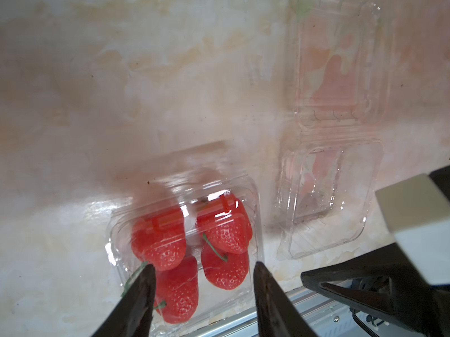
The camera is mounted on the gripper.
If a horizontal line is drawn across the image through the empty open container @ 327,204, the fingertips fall below it.
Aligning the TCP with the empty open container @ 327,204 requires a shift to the right.
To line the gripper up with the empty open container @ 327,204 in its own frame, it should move 0.14 m to the right and 0.04 m down.
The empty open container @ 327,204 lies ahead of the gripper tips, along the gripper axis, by 0.11 m.
